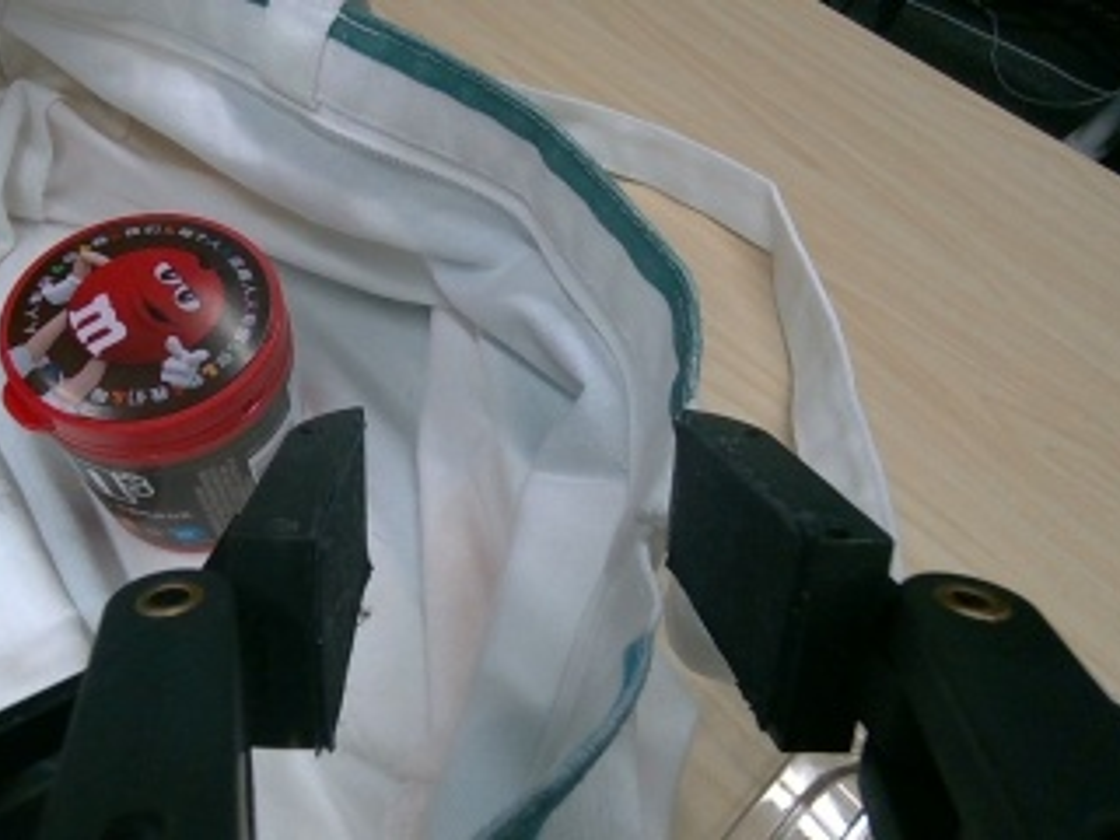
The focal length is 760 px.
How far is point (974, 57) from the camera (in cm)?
145.5
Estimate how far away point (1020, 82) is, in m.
1.425
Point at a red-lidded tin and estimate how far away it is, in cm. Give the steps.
Position in the image: (141, 334)
Opposite edges: (52, 250), (255, 453)
Apparent size = sqrt((255 - 52)**2 + (453 - 250)**2) = 287 px
Physical size ~ 6.9 cm
Depth = focal length * physical size / apparent size = 760 * 6.9 / 287 = 18.3 cm
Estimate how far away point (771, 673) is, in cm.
7.5
